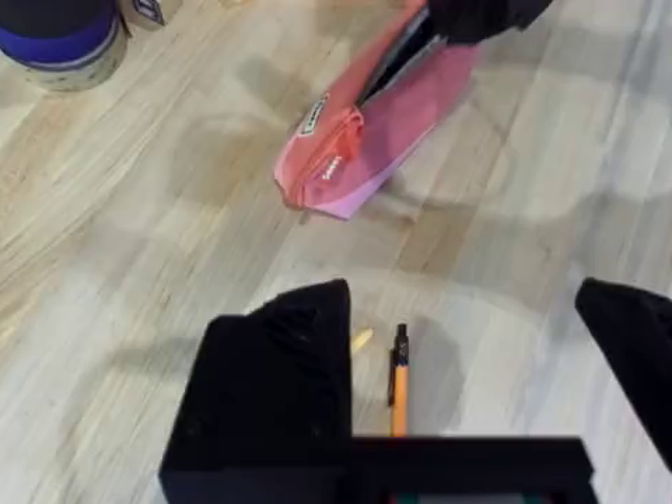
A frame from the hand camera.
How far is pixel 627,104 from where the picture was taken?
50.8 centimeters from the camera.

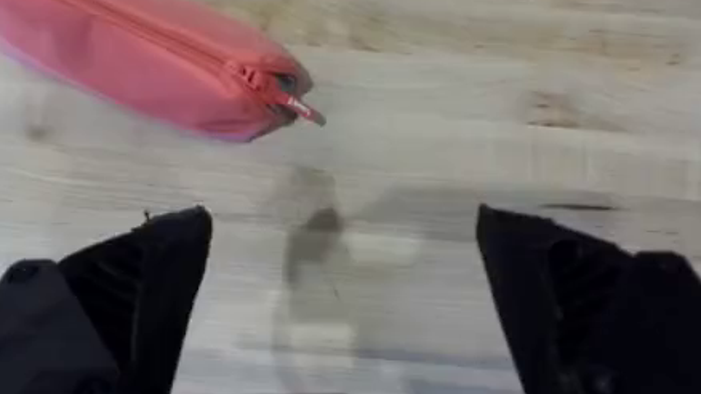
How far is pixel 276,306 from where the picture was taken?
42.7 centimeters from the camera.

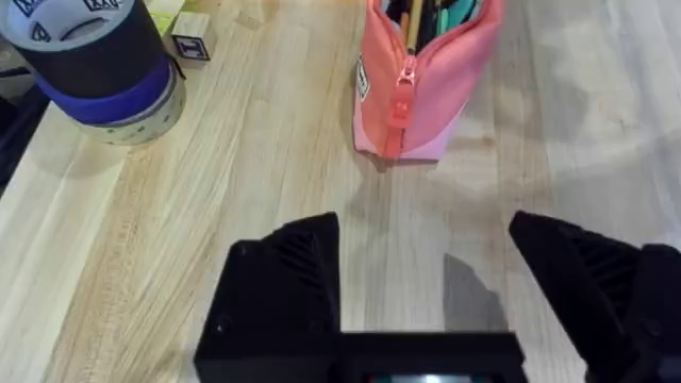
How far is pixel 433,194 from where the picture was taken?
32.6 centimeters from the camera.

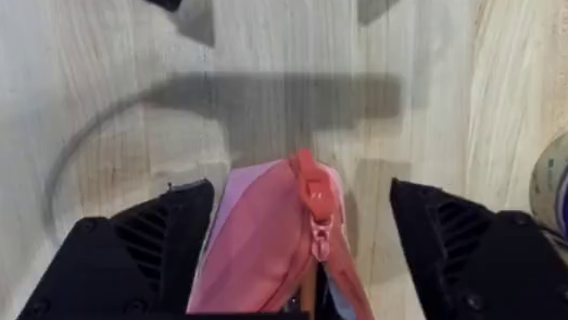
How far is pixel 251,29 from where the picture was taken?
25.7 centimeters from the camera.

